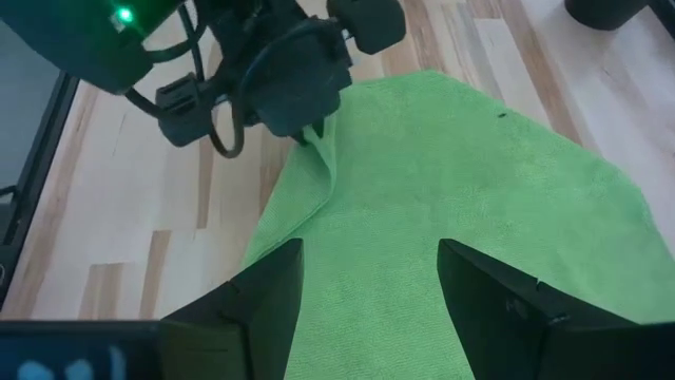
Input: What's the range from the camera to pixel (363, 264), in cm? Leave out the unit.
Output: 28.5
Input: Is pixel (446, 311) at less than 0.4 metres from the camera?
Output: Yes.
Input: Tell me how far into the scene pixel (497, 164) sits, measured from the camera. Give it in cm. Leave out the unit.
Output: 34.0
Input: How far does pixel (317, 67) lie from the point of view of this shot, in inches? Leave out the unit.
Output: 7.7
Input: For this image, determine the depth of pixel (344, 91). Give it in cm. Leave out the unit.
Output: 36.7
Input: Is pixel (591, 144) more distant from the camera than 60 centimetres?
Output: No.
